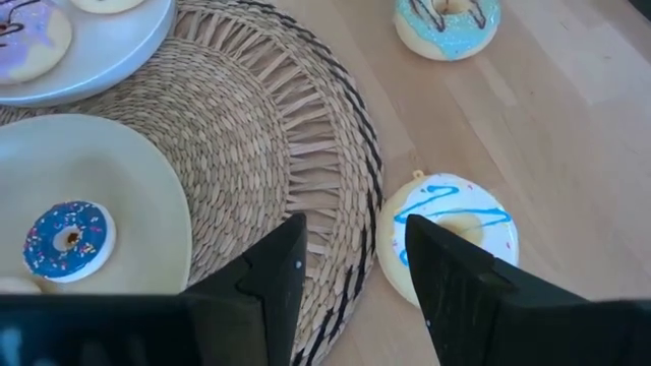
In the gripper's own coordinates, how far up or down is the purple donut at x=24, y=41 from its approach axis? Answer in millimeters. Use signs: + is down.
-69
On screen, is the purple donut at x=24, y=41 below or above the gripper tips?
above
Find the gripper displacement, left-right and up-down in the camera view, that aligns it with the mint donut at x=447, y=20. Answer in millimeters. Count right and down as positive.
(+82, -84)
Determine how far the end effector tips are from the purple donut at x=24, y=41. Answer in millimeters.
295
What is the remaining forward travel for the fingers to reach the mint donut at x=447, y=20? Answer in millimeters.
183
